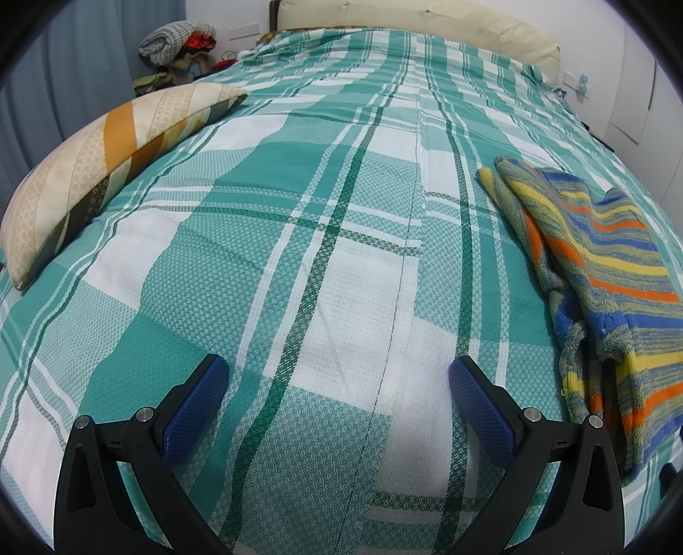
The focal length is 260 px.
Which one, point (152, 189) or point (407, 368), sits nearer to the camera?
point (407, 368)

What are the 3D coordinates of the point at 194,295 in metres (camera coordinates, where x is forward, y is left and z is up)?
(0.108, 0.066, -0.006)

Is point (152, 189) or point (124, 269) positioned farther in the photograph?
point (152, 189)

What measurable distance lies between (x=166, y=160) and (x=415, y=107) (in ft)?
1.051

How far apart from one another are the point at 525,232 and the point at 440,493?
14.3cm

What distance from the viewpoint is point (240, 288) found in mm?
110

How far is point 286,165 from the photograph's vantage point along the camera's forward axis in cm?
17.4

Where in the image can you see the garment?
(598, 265)

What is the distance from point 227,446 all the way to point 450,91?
2.560ft

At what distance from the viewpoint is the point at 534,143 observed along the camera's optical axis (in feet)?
0.918

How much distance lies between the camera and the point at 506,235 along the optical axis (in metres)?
0.136

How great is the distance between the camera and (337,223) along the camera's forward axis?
0.134 metres

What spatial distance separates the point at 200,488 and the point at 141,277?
4.37 inches

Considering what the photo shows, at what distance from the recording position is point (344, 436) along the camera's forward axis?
0.241ft

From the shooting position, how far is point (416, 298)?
0.352ft

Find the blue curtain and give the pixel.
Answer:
[72, 72]

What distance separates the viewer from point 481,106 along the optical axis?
419mm

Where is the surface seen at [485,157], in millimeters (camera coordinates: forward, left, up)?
(204, -141, 118)

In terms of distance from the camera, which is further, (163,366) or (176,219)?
(176,219)
